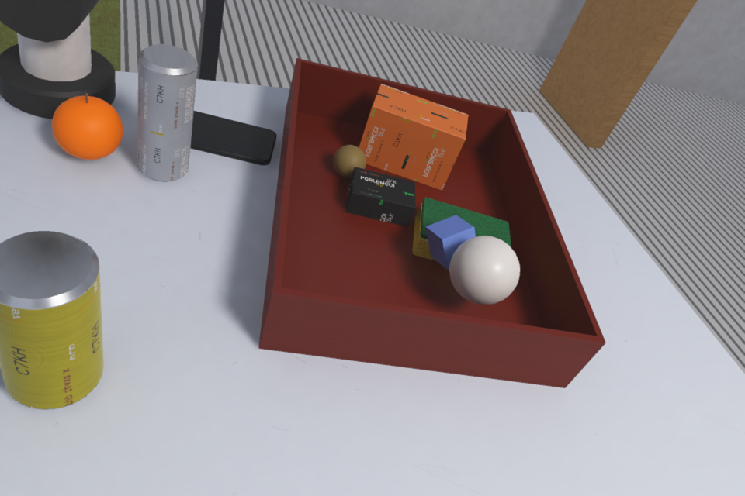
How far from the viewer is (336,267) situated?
607mm

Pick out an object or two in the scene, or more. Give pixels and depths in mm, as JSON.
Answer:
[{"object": "phone", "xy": [232, 139], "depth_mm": 705}, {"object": "ball", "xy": [348, 160], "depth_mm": 694}]

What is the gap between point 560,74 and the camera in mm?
2936

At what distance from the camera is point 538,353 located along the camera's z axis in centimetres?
53.8

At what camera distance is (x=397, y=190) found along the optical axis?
26.80 inches

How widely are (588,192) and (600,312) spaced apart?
25.2 centimetres

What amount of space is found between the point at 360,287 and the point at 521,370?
0.17 meters

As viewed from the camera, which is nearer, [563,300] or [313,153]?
[563,300]

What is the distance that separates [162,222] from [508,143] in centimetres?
45.5

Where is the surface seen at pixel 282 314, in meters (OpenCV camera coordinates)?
(-0.073, 0.054, 0.483)

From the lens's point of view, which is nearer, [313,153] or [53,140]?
[53,140]

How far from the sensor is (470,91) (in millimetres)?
2858

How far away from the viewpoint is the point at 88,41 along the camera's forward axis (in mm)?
649

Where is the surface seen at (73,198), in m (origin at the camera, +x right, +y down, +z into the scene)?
(-0.292, -0.048, 0.578)

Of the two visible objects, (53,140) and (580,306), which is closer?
(580,306)

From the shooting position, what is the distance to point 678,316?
0.71 metres

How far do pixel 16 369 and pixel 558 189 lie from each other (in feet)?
2.30

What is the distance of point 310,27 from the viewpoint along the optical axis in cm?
286.2
